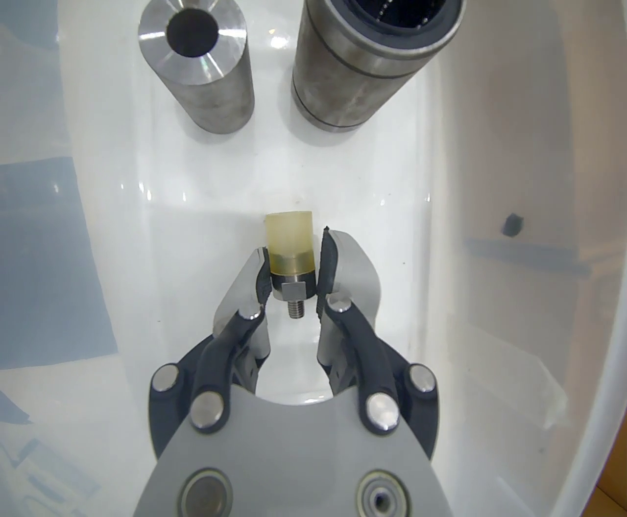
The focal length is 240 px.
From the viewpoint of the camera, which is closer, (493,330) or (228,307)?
(228,307)

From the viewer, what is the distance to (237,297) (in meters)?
0.095

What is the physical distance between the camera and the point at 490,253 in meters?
0.119

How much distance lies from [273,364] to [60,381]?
13.8cm

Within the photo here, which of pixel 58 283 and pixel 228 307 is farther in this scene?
pixel 58 283

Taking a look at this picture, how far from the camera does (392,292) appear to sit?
15.2cm

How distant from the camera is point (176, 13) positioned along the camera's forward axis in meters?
0.075

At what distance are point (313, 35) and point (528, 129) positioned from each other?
3.79 inches

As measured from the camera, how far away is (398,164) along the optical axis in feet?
0.463

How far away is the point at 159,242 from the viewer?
0.131m

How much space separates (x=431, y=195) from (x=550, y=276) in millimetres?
76

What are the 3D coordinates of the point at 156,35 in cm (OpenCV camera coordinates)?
(-5.1, -7.3, 7.4)

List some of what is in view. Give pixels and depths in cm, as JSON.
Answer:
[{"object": "small rubber bumper", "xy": [288, 236], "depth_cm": 11.3}]

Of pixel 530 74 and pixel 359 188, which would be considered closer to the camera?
pixel 530 74

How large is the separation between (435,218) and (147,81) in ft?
0.603

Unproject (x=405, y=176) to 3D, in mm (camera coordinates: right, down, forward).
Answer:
(63, -44, 143)

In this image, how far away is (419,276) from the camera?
0.500ft

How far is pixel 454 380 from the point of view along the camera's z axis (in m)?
0.156
